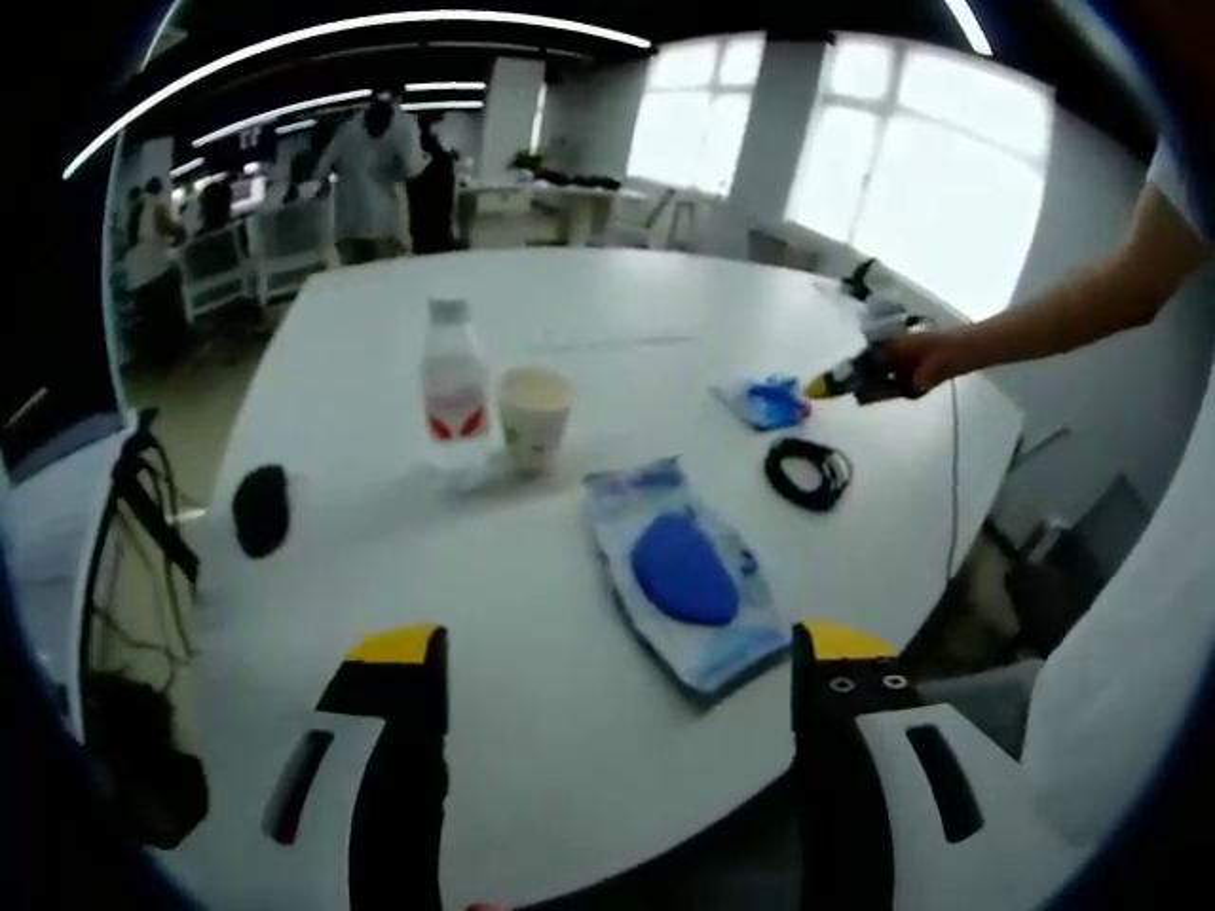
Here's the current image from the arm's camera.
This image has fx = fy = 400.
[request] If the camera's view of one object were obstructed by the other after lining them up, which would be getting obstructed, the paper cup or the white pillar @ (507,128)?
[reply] the white pillar
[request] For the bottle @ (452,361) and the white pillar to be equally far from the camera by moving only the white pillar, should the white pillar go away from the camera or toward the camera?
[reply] toward the camera
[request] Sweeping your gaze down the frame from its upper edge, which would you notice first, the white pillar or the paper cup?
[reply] the white pillar
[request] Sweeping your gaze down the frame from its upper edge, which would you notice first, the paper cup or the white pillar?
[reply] the white pillar
